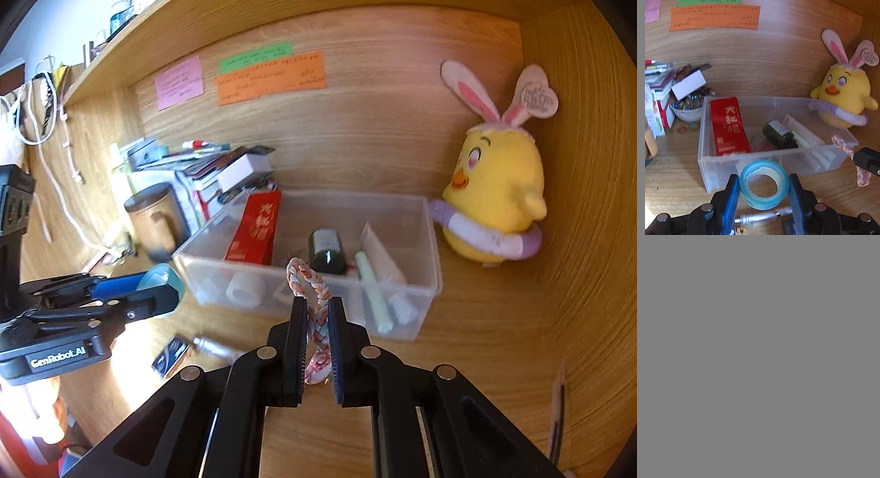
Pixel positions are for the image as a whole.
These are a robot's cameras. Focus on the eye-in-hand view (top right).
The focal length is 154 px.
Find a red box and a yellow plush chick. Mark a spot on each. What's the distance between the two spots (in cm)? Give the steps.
Red box: at (728, 127), depth ~ 26.6 cm
Yellow plush chick: at (846, 95), depth ~ 31.7 cm
Difference in the image plane ~ 27.3 cm
Depth difference = 31.7 - 26.6 = 5.1 cm
Total distance = sqrt(difference in the image plane**2 + depth difference**2) = sqrt(27.3**2 + 5.1**2) = 27.8 cm
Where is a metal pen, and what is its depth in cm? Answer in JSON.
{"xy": [761, 217], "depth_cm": 18.9}
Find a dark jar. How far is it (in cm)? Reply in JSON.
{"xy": [779, 134], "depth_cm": 27.7}
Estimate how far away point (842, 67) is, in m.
0.32
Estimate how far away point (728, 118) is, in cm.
27.2
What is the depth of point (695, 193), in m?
0.21
